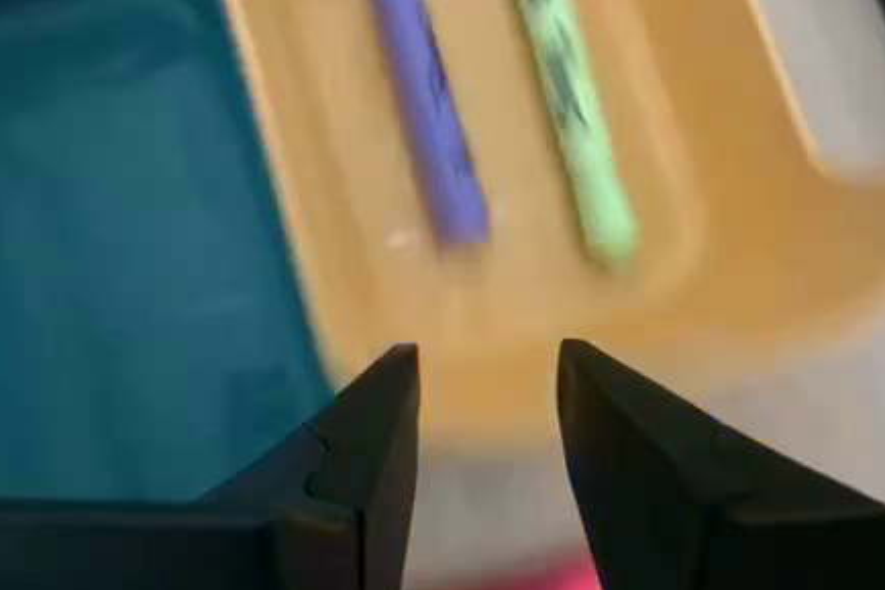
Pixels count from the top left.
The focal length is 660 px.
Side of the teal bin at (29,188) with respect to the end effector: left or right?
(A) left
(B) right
(A) left

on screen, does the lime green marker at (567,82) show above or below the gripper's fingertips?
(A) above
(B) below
(A) above

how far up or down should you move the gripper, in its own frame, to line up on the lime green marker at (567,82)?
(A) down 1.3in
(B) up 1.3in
(B) up 1.3in

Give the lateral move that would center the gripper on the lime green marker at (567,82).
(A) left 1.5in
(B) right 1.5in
(B) right 1.5in

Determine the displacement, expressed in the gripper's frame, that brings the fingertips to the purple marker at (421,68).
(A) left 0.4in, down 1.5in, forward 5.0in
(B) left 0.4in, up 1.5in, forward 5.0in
(B) left 0.4in, up 1.5in, forward 5.0in

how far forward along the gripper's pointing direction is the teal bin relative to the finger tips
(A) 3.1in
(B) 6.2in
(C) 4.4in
(C) 4.4in

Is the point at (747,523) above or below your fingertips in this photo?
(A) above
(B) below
(B) below

